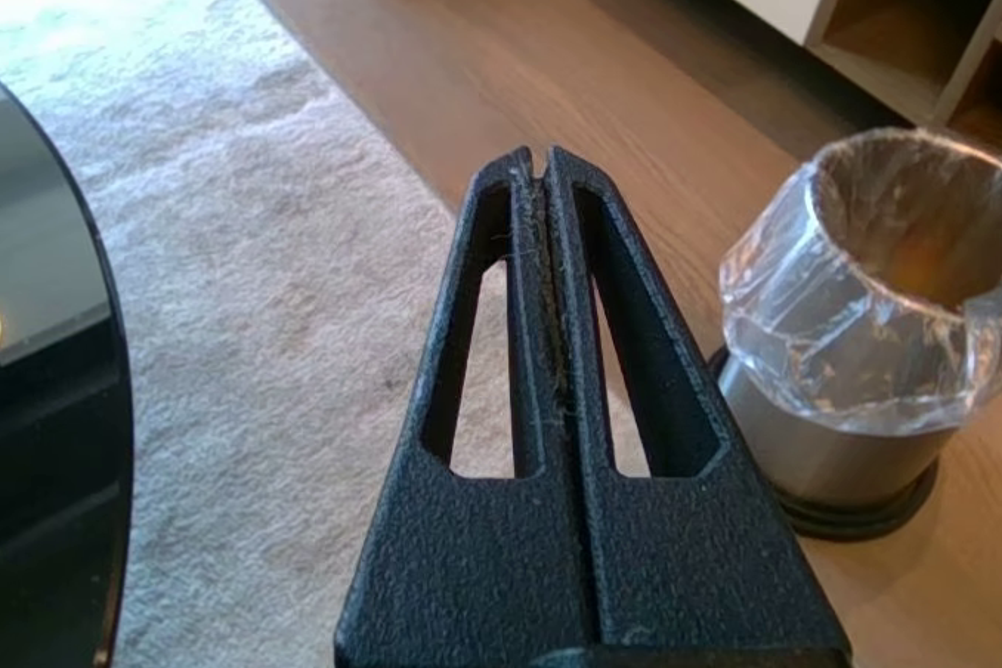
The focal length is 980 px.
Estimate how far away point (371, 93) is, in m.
1.266
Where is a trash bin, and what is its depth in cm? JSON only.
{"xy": [899, 306], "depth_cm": 65.3}
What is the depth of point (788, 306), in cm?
70.0
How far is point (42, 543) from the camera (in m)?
0.344
